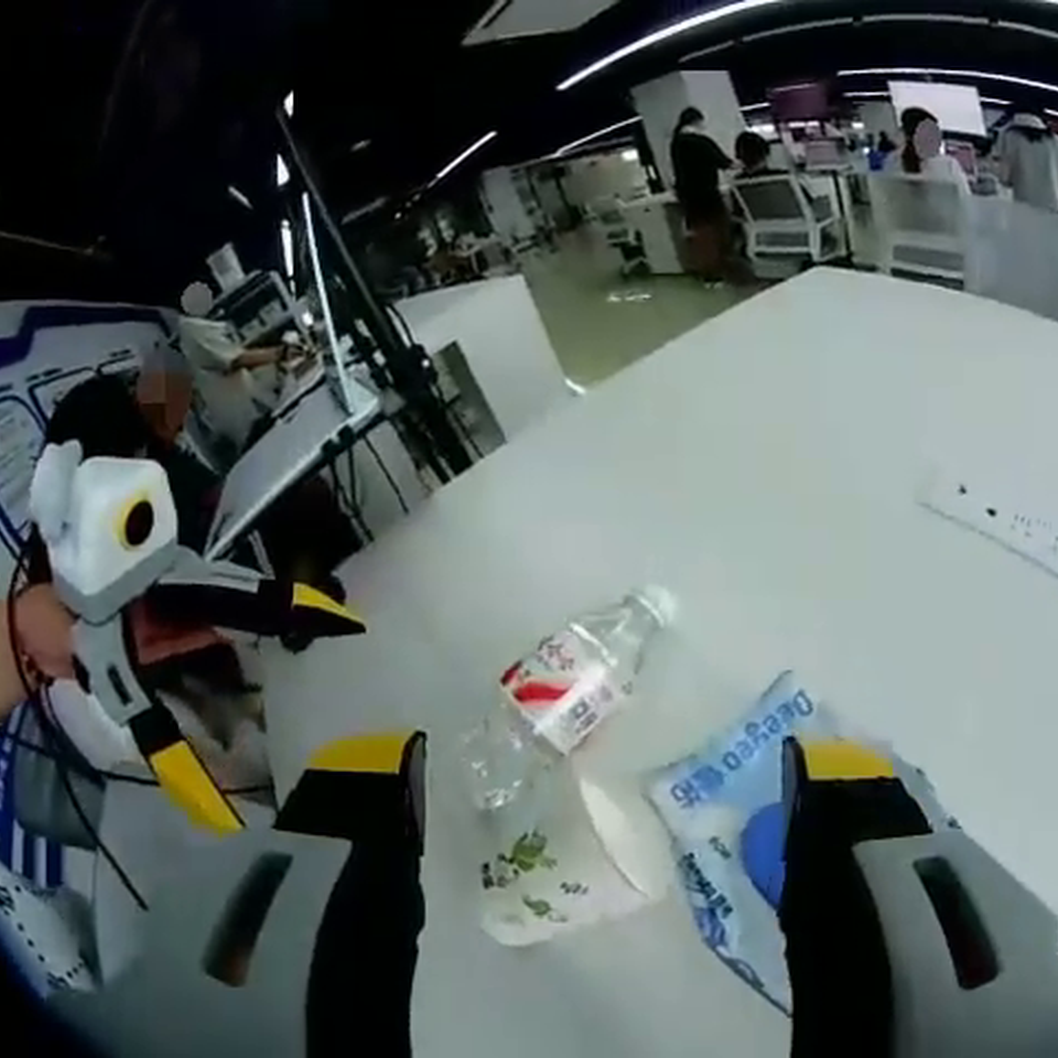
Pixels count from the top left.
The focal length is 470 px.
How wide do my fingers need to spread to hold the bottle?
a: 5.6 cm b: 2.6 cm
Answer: a: 5.6 cm
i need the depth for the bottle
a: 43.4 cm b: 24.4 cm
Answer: b: 24.4 cm
